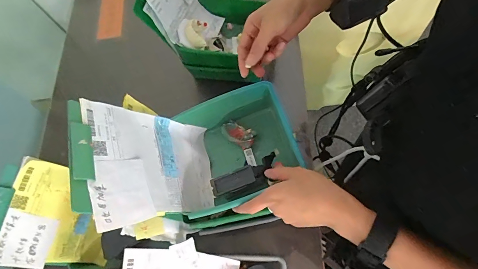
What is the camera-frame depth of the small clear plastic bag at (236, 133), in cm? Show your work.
Opposite edges: (223, 124), (253, 143)
Physical size parallel to the image plane ≈ 5.9 cm
Size in the image = √((253 - 223)² + (143 - 124)²) = 36 px
Focal length ≈ 300 px
Distance = focal length · physical size / size in the image = 300 · 5.9 / 36 = 49.2 cm
